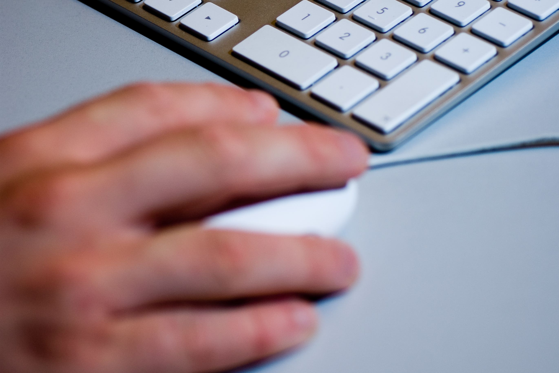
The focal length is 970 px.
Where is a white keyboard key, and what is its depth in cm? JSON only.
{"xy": [406, 96], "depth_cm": 31.3}
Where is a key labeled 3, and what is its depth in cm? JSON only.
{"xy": [386, 59], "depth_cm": 32.7}
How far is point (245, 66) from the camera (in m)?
0.334
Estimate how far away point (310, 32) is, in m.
0.340
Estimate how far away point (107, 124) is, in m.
0.266
